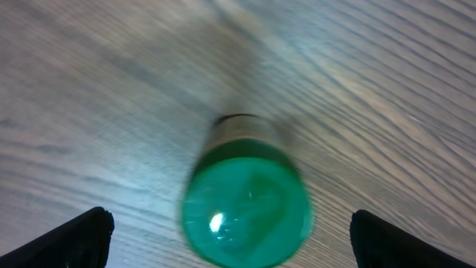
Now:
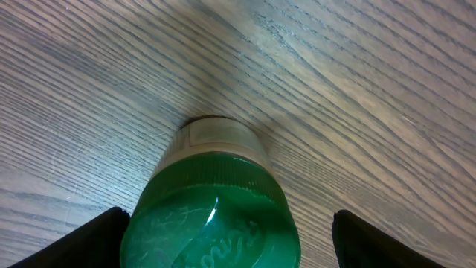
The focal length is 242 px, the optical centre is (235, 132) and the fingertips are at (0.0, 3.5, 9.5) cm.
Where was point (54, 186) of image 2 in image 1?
[110, 173]
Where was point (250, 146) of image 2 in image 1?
[274, 138]
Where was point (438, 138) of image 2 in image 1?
[445, 136]
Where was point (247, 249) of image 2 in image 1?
[273, 211]
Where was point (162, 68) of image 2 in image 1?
[201, 76]
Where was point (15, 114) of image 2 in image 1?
[89, 112]
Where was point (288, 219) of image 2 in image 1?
[301, 187]
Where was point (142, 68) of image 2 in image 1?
[185, 76]
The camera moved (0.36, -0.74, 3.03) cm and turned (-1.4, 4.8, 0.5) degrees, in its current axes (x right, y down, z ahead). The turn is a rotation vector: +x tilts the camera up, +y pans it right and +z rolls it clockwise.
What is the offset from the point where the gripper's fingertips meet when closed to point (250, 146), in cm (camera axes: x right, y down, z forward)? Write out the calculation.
Match in image 1: (274, 138)
Lens distortion: small
Corrected for the turn = (274, 138) rotated by (1.4, -4.8, -0.5) degrees = (253, 132)
Shift in y = 132 − 146 = -14 px
Pixels from centre = 132 − 132 = 0 px
Depth = (focal length × move down − pixels from centre × move ahead) / shift = (242 × (-0.74) − 0 × 3.03) / (-14) = (-179.08 − 0) / (-14) = -179.08 / (-14) = 12.8 cm
Right of the camera = (x − centre x) × depth / focal length = (250 − 235) × 12.8 / 242 = 0.8 cm
Down from the camera = (y − centre y) × depth / focal length = (146 − 132) × 12.8 / 242 = 0.7 cm
Offset = (right, down, depth) − fingertips = (0.8, 0.7, 12.8) − (0.0, 3.5, 9.5) = (0.8, -2.8, 3.3) cm
Between the fingers? no
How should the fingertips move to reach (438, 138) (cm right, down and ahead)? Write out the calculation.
Match in image 1: (445, 136)
Lens distortion: small
Corrected for the turn = (445, 136) rotated by (1.4, -4.8, -0.5) degrees = (412, 128)
Shift in x = 412 − 438 = -26 px
Pixels from centre = 412 − 235 = 177 px
Depth = (focal length × move right − pixels from centre × move ahead) / shift = (242 × 0.36 − 177 × 3.03) / (-26) = (87.12 − 536.31) / (-26) = -449.19 / (-26) = 17.3 cm
Right of the camera ≈ 14.7 cm
Down from the camera ≈ 0.4 cm
Offset = (right, down, depth) − fingertips = (14.7, 0.4, 17.3) − (0.0, 3.5, 9.5) = (14.7, -3.1, 7.8) cm
Between the fingers? no
